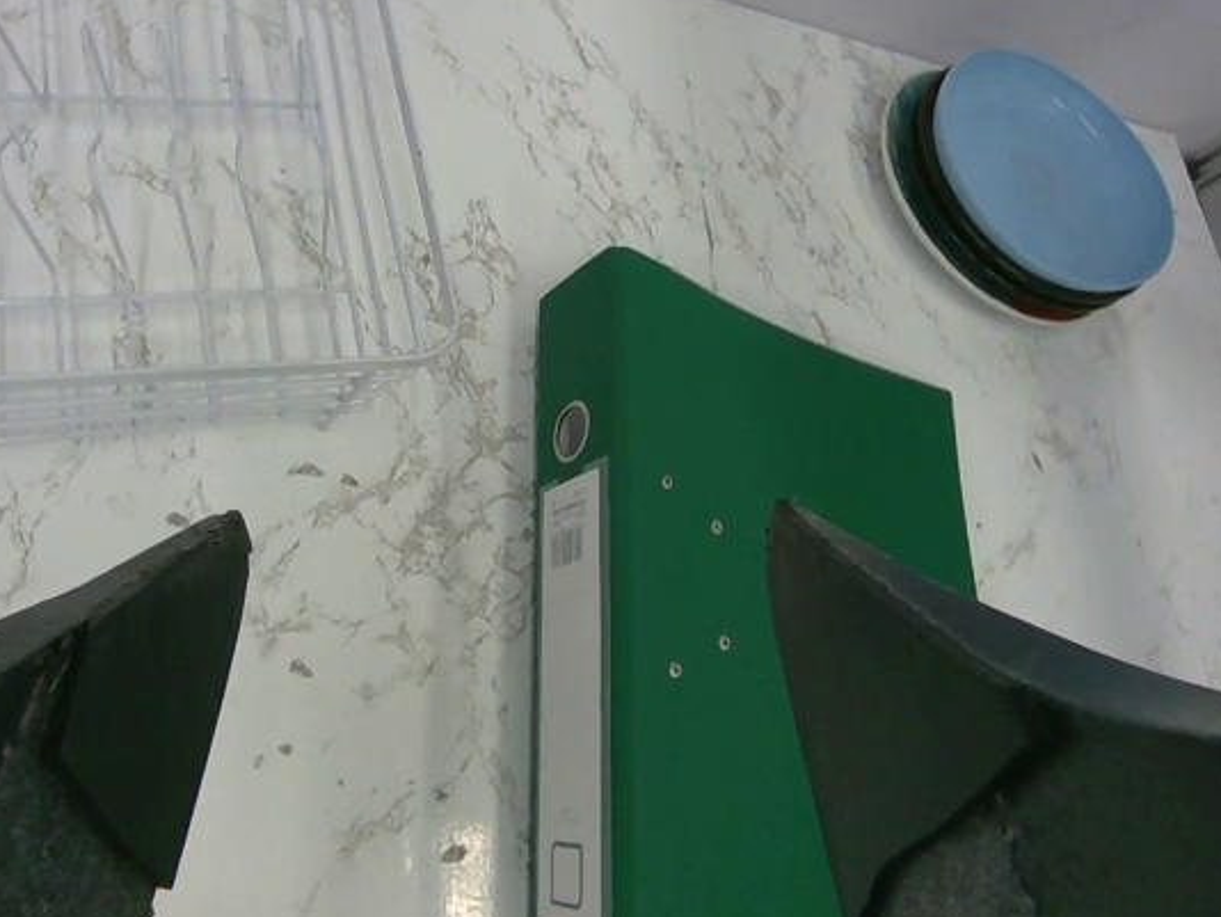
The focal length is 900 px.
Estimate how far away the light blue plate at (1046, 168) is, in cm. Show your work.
Real size ~ 19.3 cm
Edge pixels: (948, 73), (1151, 275)
Size in pixels = sqrt((1151 - 948)**2 + (275 - 73)**2) = 286 px
Depth = focal length * real size / size in pixels = 900 * 19.3 / 286 = 60.7 cm
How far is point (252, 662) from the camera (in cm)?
38.7
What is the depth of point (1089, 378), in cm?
64.3
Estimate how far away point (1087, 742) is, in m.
0.07
